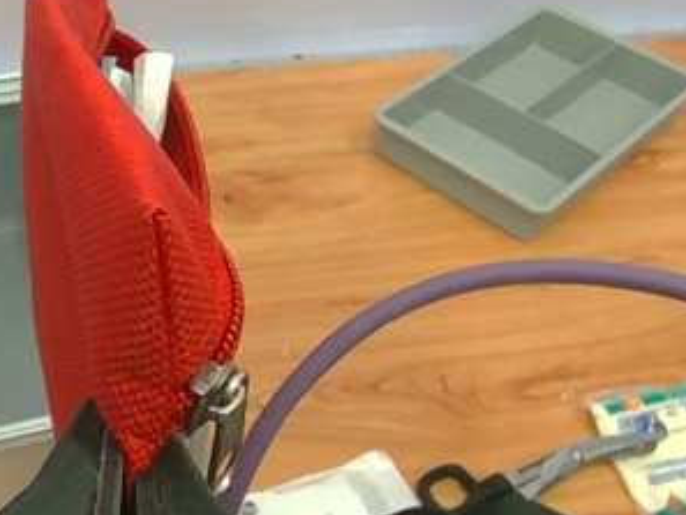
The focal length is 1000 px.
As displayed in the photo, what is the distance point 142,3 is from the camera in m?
0.773

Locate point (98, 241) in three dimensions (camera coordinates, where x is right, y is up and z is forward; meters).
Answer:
(-0.030, 0.002, 0.121)

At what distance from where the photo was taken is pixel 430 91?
2.557 feet

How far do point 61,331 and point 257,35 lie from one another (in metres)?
0.727

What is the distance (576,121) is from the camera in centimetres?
81.7

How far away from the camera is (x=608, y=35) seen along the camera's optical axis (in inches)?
33.66

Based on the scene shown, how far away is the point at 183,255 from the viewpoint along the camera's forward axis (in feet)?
0.382

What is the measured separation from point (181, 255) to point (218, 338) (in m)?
0.011

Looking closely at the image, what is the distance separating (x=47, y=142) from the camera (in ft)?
0.449

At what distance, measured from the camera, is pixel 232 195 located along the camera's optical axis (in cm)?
69.7

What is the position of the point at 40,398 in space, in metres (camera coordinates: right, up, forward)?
(-0.170, -0.079, 0.536)

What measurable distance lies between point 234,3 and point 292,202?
198mm

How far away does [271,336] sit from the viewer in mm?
607

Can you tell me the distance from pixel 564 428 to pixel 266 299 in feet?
0.618

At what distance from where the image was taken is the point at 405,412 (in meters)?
0.584

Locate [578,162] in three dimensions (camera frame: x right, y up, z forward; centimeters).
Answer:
(15.8, 6.5, 75.0)
